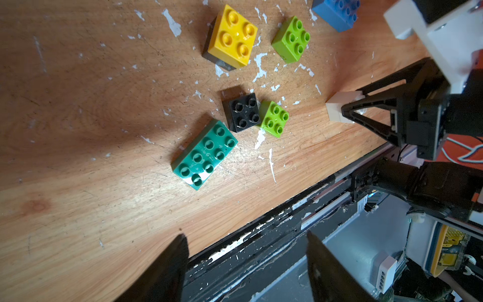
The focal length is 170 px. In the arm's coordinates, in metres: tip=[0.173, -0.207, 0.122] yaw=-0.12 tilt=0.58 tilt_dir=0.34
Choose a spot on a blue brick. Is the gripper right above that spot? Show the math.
Blue brick: pixel (337, 12)
Where the gripper would land: (200, 183)
Gap right in the image ≈ 0.183 m
Gap up in the image ≈ 0.177 m
Image right, in the arm's axes = (cos(yaw), sin(yaw)) = (cos(-0.12), sin(-0.12)) = (0.993, -0.120)
Image up, in the arm's axes = (-sin(yaw), cos(yaw)) = (0.120, 0.993)
Move = gap right × image right + gap up × image up = 0.183 × (0.993, -0.120) + 0.177 × (0.120, 0.993) = (0.203, 0.154) m
New position = tip + move = (0.173, -0.207) + (0.203, 0.154) = (0.376, -0.053) m
Distance to move = √(0.203² + 0.154²) = 0.255 m
Lined up (within 0.02 m)? 0.255 ≥ 0.02, so no
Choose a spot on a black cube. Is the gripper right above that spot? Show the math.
Black cube: pixel (242, 112)
Where the gripper would land: (200, 183)
Gap right in the image ≈ 0.048 m
Gap up in the image ≈ 0.064 m
Image right, in the arm's axes = (cos(yaw), sin(yaw)) = (cos(-0.12), sin(-0.12)) = (0.993, -0.120)
Image up, in the arm's axes = (-sin(yaw), cos(yaw)) = (0.120, 0.993)
Move = gap right × image right + gap up × image up = 0.048 × (0.993, -0.120) + 0.064 × (0.120, 0.993) = (0.055, 0.058) m
New position = tip + move = (0.173, -0.207) + (0.055, 0.058) = (0.228, -0.149) m
Distance to move = √(0.055² + 0.058²) = 0.080 m
Lined up (within 0.02 m)? 0.080 ≥ 0.02, so no
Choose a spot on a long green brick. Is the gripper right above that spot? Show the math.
Long green brick: pixel (205, 154)
Where the gripper would land: (200, 183)
Gap right in the image ≈ 0.007 m
Gap up in the image ≈ 0.026 m
Image right, in the arm's axes = (cos(yaw), sin(yaw)) = (cos(-0.12), sin(-0.12)) = (0.993, -0.120)
Image up, in the arm's axes = (-sin(yaw), cos(yaw)) = (0.120, 0.993)
Move = gap right × image right + gap up × image up = 0.007 × (0.993, -0.120) + 0.026 × (0.120, 0.993) = (0.010, 0.025) m
New position = tip + move = (0.173, -0.207) + (0.010, 0.025) = (0.183, -0.182) m
Distance to move = √(0.010² + 0.025²) = 0.027 m
Lined up (within 0.02 m)? 0.027 ≥ 0.02, so no
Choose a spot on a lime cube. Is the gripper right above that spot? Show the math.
Lime cube: pixel (274, 119)
Where the gripper would land: (200, 183)
Gap right in the image ≈ 0.092 m
Gap up in the image ≈ 0.055 m
Image right, in the arm's axes = (cos(yaw), sin(yaw)) = (cos(-0.12), sin(-0.12)) = (0.993, -0.120)
Image up, in the arm's axes = (-sin(yaw), cos(yaw)) = (0.120, 0.993)
Move = gap right × image right + gap up × image up = 0.092 × (0.993, -0.120) + 0.055 × (0.120, 0.993) = (0.098, 0.044) m
New position = tip + move = (0.173, -0.207) + (0.098, 0.044) = (0.271, -0.163) m
Distance to move = √(0.098² + 0.044²) = 0.107 m
Lined up (within 0.02 m)? 0.107 ≥ 0.02, so no
